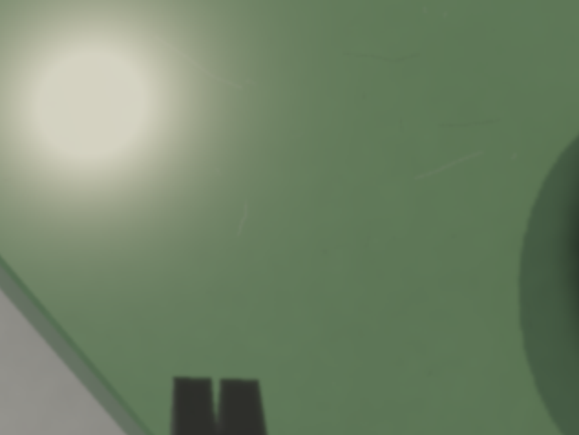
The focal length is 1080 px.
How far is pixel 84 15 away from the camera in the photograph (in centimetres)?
39.6

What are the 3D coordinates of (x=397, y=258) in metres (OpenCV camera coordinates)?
(0.044, 0.017, 0.457)

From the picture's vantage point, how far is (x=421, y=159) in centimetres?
46.7

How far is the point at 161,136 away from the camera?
1.338ft

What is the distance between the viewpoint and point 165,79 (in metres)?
0.41

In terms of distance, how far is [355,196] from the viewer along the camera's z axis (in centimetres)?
44.9

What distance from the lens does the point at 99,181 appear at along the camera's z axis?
1.291ft

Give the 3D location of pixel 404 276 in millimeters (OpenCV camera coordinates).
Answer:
(47, 25, 458)

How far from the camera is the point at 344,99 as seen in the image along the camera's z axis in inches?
17.74

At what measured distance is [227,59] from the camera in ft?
1.39

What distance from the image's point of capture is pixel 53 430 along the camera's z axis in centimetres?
109.4
